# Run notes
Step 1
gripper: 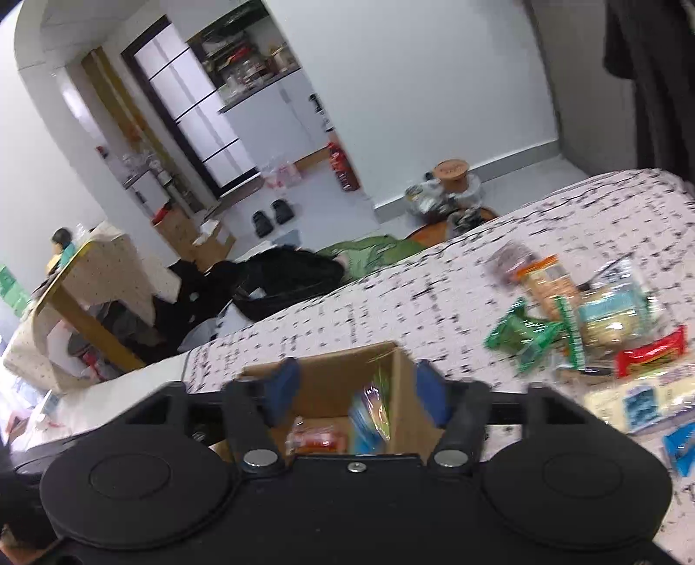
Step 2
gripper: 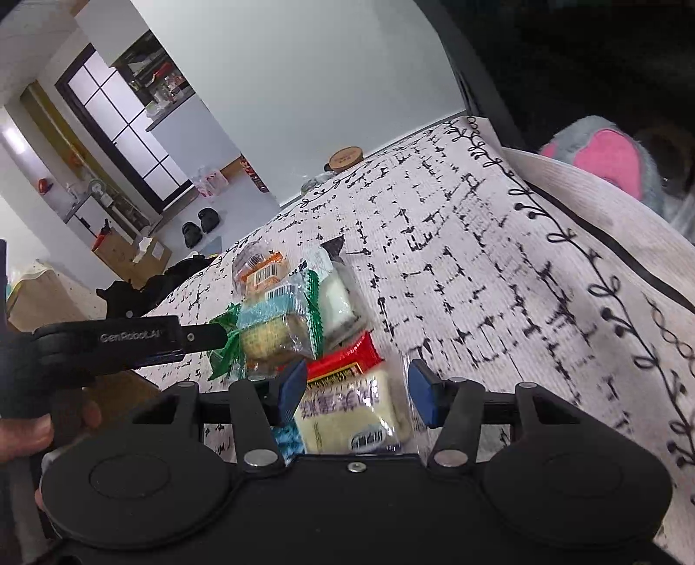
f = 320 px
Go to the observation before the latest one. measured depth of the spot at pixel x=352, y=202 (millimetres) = 1644
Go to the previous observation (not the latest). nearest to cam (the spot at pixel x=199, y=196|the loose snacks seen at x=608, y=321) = loose snacks seen at x=608, y=321
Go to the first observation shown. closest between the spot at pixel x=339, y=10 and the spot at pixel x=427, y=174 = spot at pixel x=339, y=10
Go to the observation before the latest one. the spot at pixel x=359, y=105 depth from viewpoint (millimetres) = 1120
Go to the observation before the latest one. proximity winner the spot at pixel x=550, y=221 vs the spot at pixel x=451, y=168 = spot at pixel x=550, y=221
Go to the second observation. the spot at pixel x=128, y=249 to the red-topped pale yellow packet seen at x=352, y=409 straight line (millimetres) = 2206
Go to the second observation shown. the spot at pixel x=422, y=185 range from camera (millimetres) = 270
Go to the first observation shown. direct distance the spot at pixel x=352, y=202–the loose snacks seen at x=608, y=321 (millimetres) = 1537
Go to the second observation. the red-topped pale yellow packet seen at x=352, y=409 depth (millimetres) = 155
